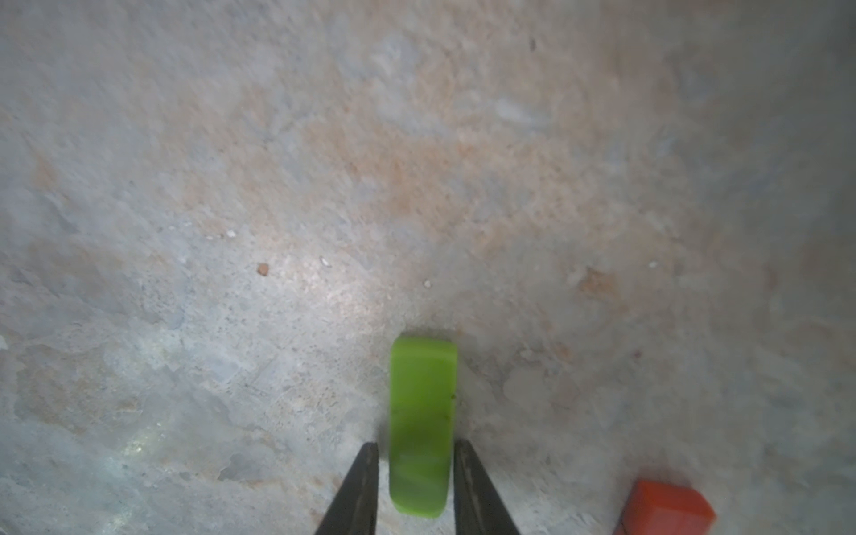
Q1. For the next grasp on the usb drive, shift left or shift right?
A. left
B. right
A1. B.

